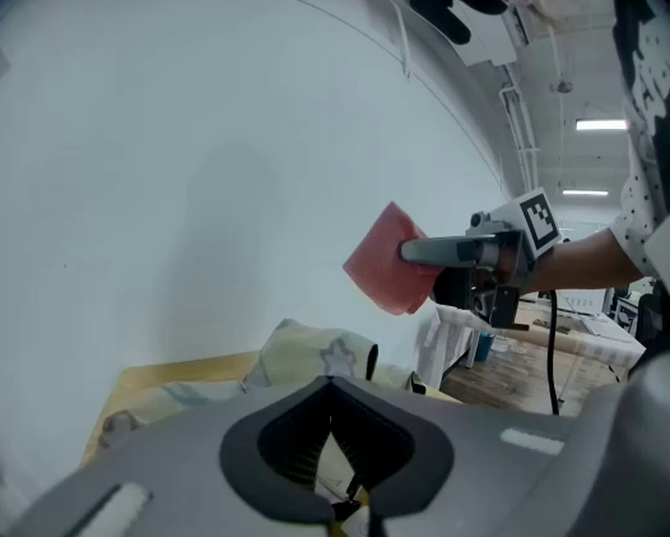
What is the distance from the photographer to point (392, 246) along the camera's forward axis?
207 millimetres

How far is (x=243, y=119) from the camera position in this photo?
1.331 ft

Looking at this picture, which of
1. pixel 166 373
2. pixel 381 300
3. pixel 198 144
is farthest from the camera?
pixel 198 144

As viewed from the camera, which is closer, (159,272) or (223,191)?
(159,272)

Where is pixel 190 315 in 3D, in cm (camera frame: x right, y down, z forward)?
(-33.7, 10.6, 37.5)

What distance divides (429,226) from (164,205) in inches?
40.56

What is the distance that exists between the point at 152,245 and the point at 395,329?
872mm

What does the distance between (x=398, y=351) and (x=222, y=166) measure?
94.4 centimetres

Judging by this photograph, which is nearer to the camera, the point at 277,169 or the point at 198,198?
the point at 198,198

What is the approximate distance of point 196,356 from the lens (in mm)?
383

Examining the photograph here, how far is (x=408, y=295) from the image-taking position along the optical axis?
0.206 metres

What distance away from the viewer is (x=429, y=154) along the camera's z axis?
910 mm

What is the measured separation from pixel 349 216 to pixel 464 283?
1.496 ft

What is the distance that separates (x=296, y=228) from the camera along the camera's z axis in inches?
20.29

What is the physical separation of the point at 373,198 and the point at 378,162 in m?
0.154

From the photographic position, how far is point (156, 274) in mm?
329

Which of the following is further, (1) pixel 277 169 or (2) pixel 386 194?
(2) pixel 386 194

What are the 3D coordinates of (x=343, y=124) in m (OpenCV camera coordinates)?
(0.030, -0.497, 0.581)

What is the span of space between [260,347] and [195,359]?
0.171 meters

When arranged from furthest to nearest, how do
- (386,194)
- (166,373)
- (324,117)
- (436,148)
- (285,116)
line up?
(436,148), (386,194), (324,117), (285,116), (166,373)

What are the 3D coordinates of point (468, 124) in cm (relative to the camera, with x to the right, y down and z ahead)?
(122.4, -134.5, 134.9)

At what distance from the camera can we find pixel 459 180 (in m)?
1.141

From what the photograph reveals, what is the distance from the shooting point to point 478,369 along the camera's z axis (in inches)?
55.29
